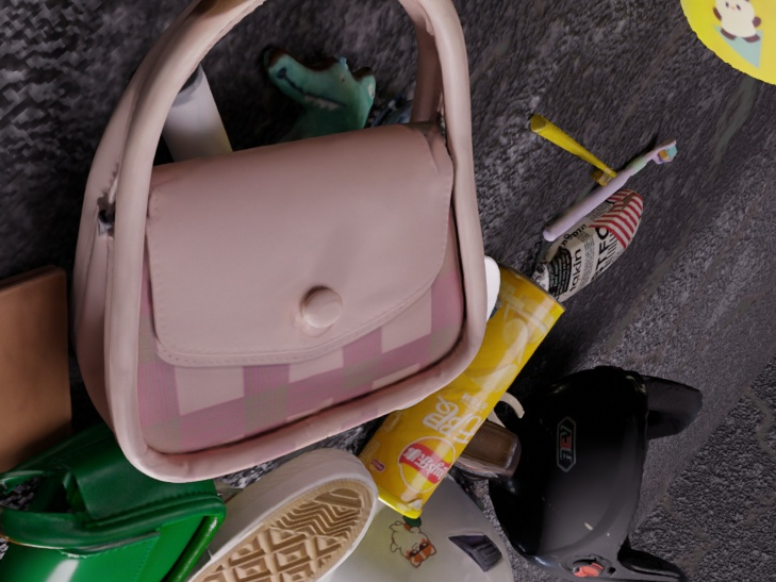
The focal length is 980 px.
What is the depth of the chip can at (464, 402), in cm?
79.9
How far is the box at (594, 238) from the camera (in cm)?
89.7
